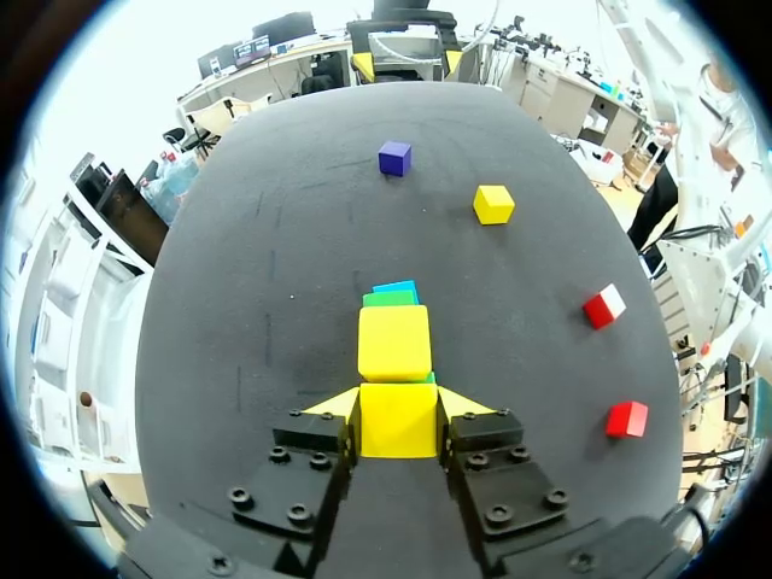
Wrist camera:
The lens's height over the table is 0.195 m.
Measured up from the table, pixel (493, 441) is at 0.113 m.
